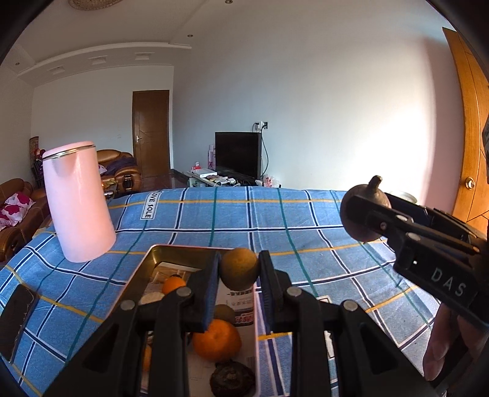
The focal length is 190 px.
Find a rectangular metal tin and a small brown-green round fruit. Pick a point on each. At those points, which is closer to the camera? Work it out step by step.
Rectangular metal tin: at (159, 253), depth ≈ 26.2 cm
Small brown-green round fruit: at (239, 268), depth ≈ 10.3 cm
Compare the depths: 10.3 < 26.2
Closer to the camera: small brown-green round fruit
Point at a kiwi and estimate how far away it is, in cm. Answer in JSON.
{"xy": [223, 312], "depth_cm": 18.0}
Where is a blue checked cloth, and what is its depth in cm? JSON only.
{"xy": [275, 220], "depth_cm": 40.5}
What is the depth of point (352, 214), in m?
0.124
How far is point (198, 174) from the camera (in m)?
2.196
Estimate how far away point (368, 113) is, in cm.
88.5
